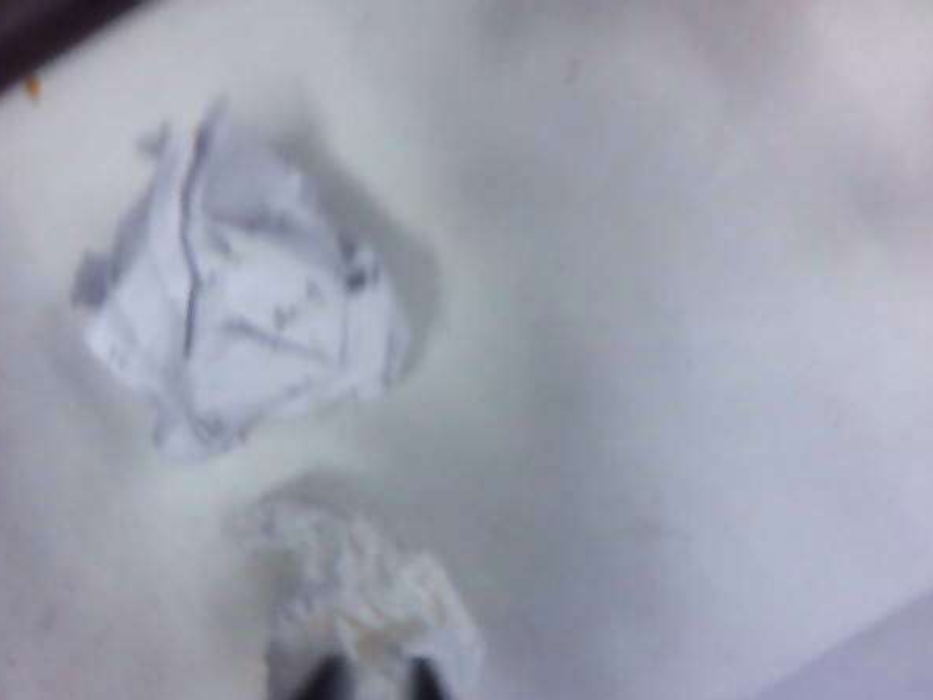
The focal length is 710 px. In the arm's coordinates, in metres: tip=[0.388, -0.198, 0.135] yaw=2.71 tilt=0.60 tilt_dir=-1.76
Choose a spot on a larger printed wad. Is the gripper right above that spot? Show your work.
Larger printed wad: pixel (239, 324)
Spot straight below the gripper: (428, 602)
Gap right in the image ≈ -0.027 m
Gap up in the image ≈ 0.046 m
Image right, in the arm's axes = (cos(yaw), sin(yaw)) = (cos(2.71), sin(2.71)) = (-0.908, 0.418)
Image up, in the arm's axes = (-sin(yaw), cos(yaw)) = (-0.418, -0.908)
Move = gap right · image right + gap up · image up = -0.027 · (-0.908, 0.418) + 0.046 · (-0.418, -0.908) = (0.005, -0.053) m
Goal = tip + move = (0.388, -0.198) + (0.005, -0.053) = (0.393, -0.251) m
Length of the move = √(0.005² + (-0.053)²) = 0.053 m
Lined up (within 0.02 m)? 0.053 ≥ 0.02, so no
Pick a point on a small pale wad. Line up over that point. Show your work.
Small pale wad: pixel (381, 604)
Spot straight below the gripper: (428, 602)
Gap right in the image ≈ -0.009 m
Gap up in the image ≈ -0.001 m
Image right, in the arm's axes = (cos(yaw), sin(yaw)) = (cos(2.71), sin(2.71)) = (-0.908, 0.418)
Image up, in the arm's axes = (-sin(yaw), cos(yaw)) = (-0.418, -0.908)
Move = gap right · image right + gap up · image up = -0.009 · (-0.908, 0.418) + (-0.001) · (-0.418, -0.908) = (0.009, -0.003) m
Goal = tip + move = (0.388, -0.198) + (0.009, -0.003) = (0.397, -0.201) m
Length of the move = √(0.009² + (-0.003)²) = 0.009 m
Lined up to begin with (within 0.02 m)? 0.009 < 0.02, so yes
